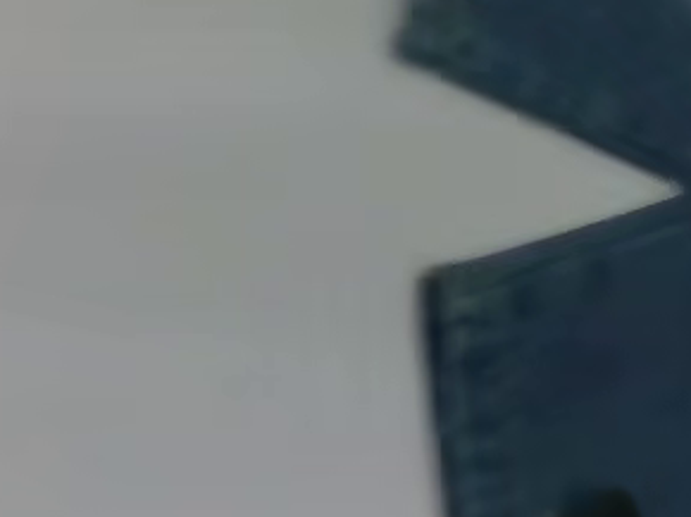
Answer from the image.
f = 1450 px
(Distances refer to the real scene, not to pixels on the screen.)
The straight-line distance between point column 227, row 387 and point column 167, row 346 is 2 centimeters.
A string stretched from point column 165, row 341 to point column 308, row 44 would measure 10 centimeters.
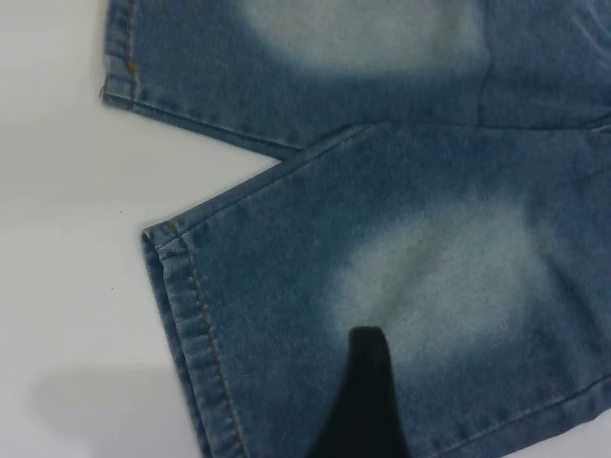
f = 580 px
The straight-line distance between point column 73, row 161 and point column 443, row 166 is 18 centimeters.
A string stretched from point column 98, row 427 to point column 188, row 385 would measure 4 centimeters.
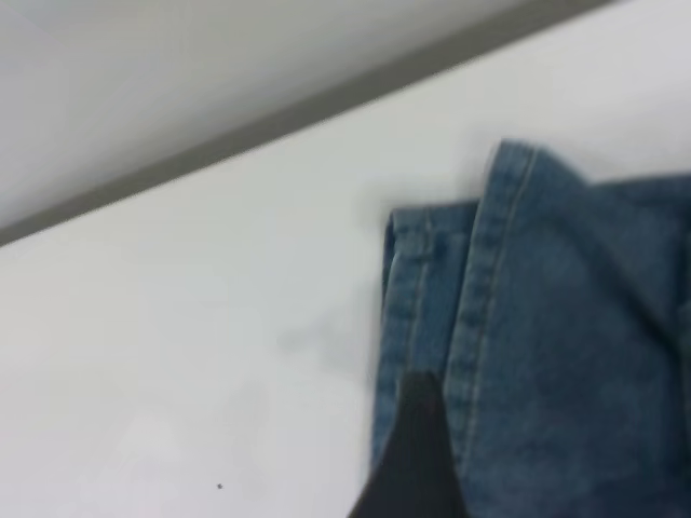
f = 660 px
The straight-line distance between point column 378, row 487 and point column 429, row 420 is 2 centimeters.
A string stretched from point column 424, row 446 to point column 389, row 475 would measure 1 centimeter.
